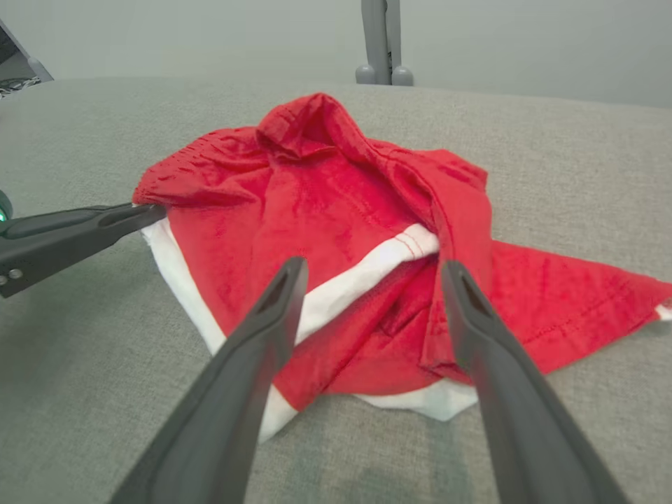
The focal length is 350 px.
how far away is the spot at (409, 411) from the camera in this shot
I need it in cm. 15.2 cm
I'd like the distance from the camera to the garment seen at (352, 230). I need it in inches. 6.3 in
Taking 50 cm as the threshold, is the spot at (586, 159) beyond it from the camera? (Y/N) N
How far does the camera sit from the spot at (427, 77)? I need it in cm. 58.9 cm
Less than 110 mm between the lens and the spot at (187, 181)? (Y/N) N
